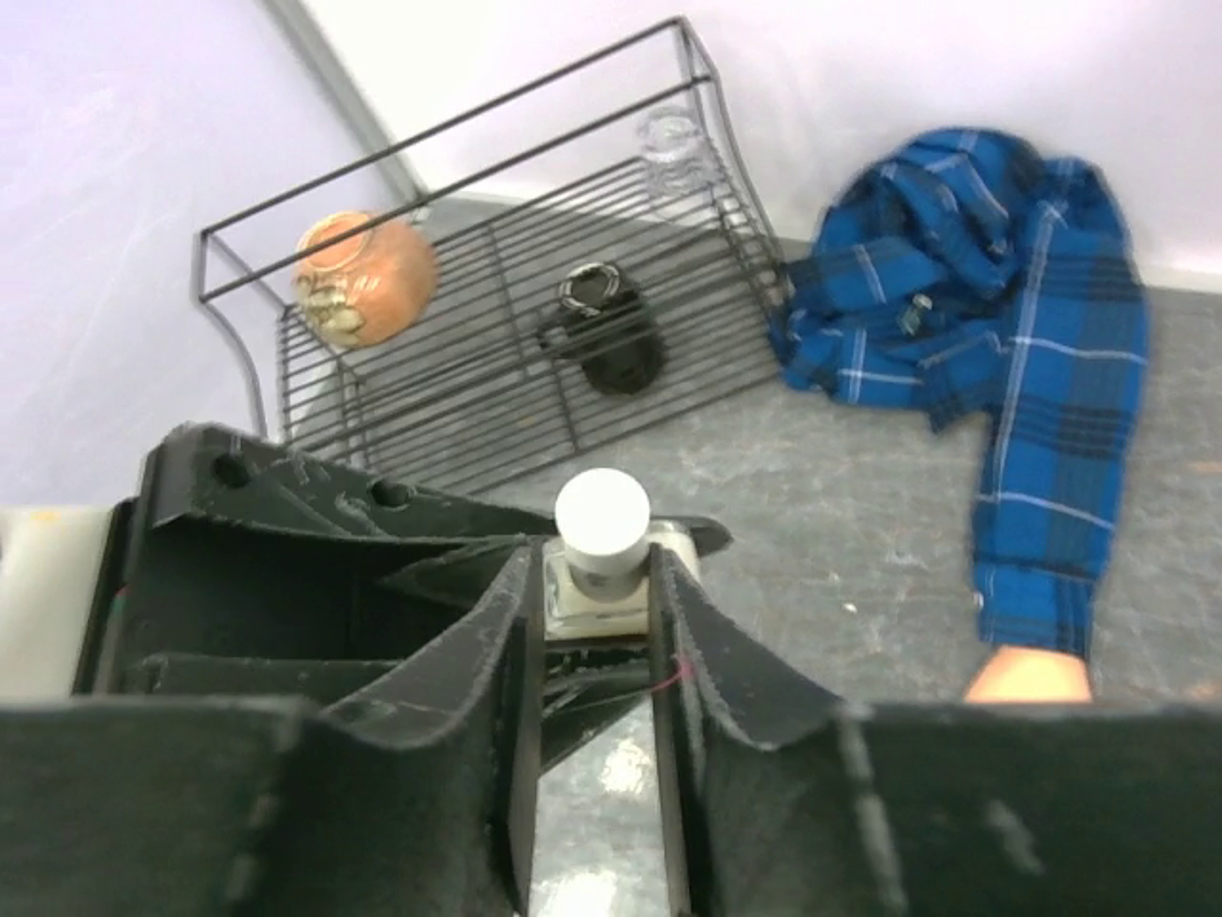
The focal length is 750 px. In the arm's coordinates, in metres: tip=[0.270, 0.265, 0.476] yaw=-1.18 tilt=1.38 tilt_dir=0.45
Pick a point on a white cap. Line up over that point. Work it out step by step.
White cap: pixel (604, 512)
Where the gripper would land: (597, 564)
Offset right in the image ≈ 0.008 m
Offset up in the image ≈ 0.001 m
Image right, in the arm's axes = (cos(yaw), sin(yaw)) = (cos(-1.18), sin(-1.18)) = (0.381, -0.925)
Image up, in the arm's axes = (-sin(yaw), cos(yaw)) = (0.925, 0.381)
Move = offset right · image right + offset up · image up = 0.008 · (0.381, -0.925) + 0.001 · (0.925, 0.381) = (0.004, -0.007) m
Target = tip + move = (0.270, 0.265) + (0.004, -0.007) = (0.274, 0.258) m
Distance to move = √(0.004² + (-0.007)²) = 0.008 m
Lined up before the move (within 0.02 m)? 0.008 < 0.02, so yes
